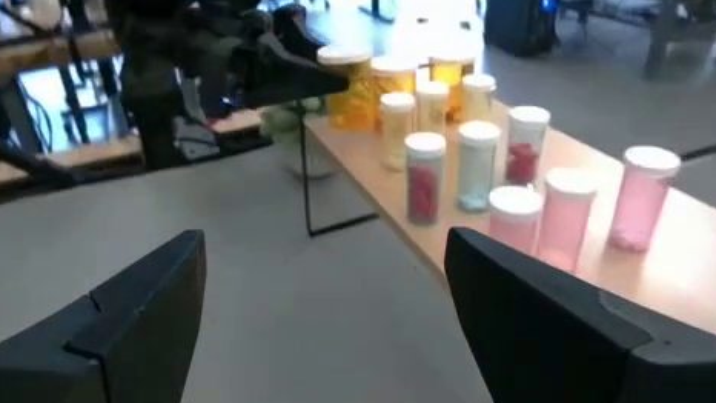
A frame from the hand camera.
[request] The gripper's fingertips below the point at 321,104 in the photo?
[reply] yes
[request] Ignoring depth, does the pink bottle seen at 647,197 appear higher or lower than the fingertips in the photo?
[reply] higher
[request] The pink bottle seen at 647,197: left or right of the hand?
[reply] right
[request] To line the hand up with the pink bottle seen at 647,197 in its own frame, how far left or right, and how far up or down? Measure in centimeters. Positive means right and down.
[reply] 20.8, 6.7
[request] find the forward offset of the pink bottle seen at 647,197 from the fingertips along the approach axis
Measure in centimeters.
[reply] 18.5
